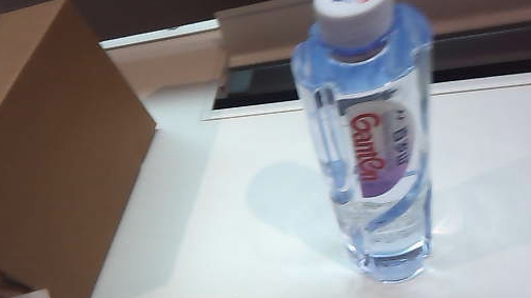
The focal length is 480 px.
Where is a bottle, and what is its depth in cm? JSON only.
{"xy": [362, 64], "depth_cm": 21.1}
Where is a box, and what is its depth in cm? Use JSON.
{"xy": [4, 195], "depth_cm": 36.6}
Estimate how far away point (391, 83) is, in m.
0.206
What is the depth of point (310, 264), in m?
0.396
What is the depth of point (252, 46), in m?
0.570
